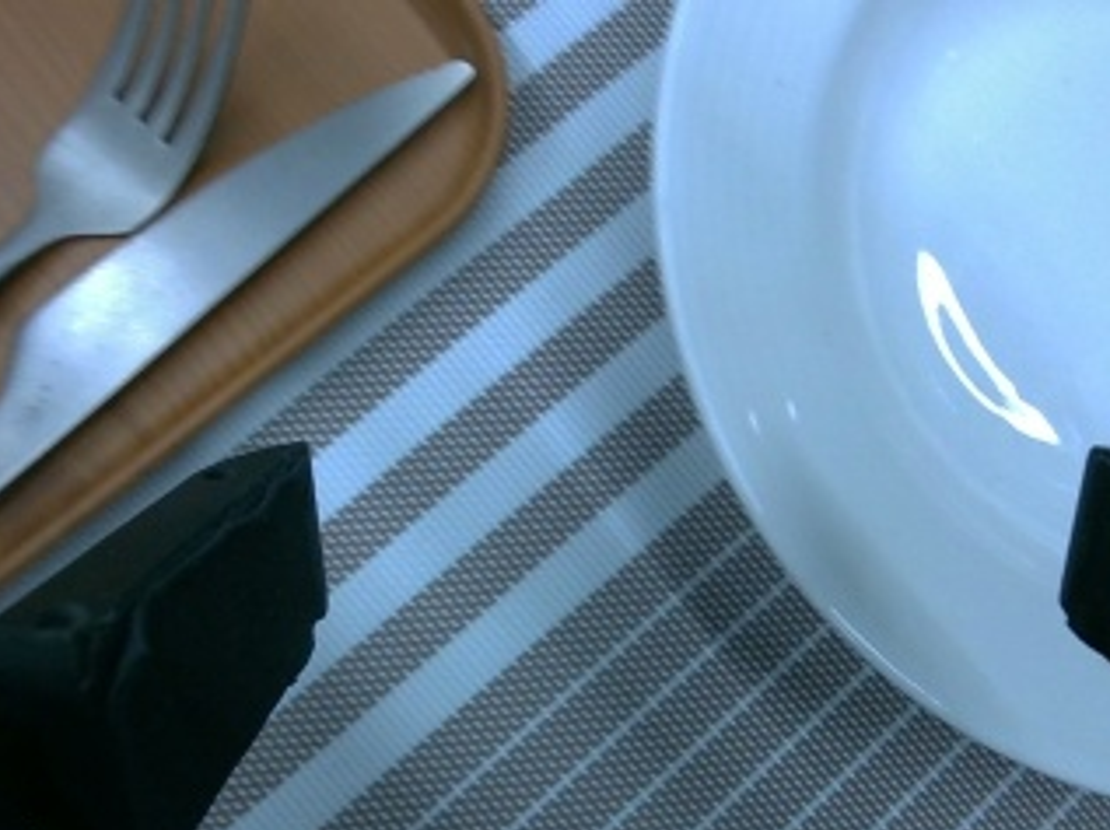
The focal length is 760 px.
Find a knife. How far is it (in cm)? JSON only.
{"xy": [134, 302], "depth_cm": 14.0}
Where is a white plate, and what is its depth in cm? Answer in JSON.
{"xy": [1013, 201], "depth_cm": 15.8}
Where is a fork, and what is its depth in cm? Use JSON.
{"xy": [124, 148], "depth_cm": 14.3}
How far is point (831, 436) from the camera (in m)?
0.130
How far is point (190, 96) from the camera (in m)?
0.146
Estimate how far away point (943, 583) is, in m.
0.130
